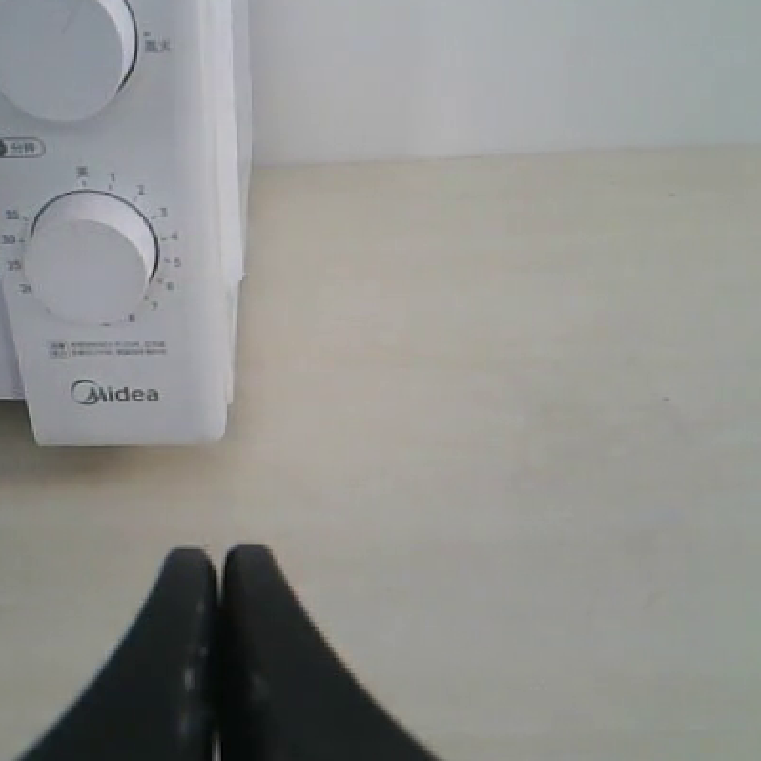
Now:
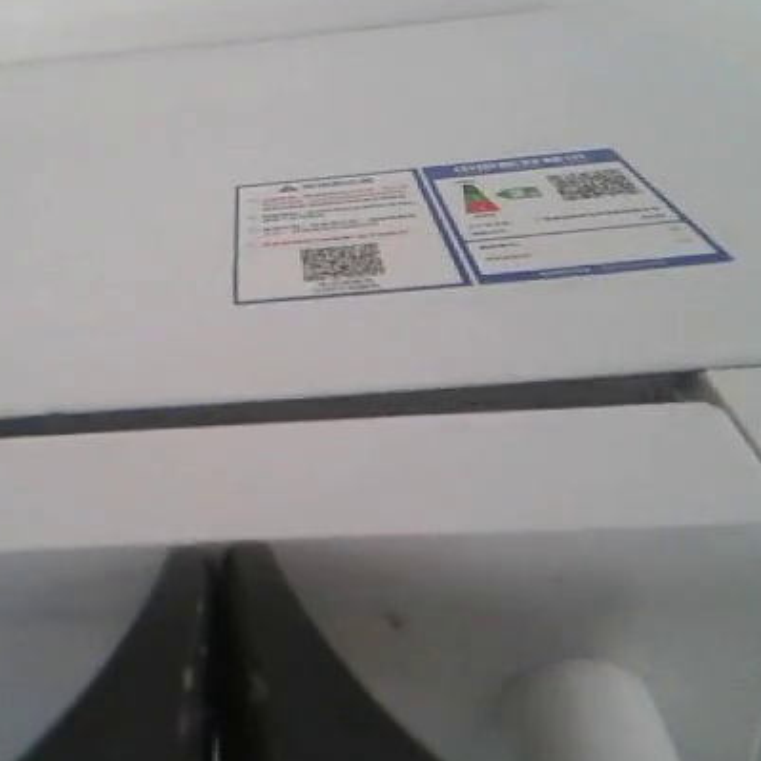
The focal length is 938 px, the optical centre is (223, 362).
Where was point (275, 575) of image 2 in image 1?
on the gripper
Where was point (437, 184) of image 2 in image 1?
out of view
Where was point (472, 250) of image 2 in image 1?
out of view
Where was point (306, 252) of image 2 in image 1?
out of view
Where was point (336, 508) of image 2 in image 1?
out of view
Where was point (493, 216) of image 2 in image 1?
out of view
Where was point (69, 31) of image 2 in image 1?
out of view
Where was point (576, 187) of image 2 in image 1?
out of view
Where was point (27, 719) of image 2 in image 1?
out of view
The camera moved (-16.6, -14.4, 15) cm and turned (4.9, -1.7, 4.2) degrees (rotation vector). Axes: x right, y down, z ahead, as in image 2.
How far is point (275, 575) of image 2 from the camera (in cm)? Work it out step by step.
Match in image 1: it moves with the camera, so can't triangulate
Estimated depth ≈ 10.6 cm
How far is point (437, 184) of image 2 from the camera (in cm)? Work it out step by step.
Match in image 1: out of view, so can't triangulate
Estimated depth ≈ 23.0 cm
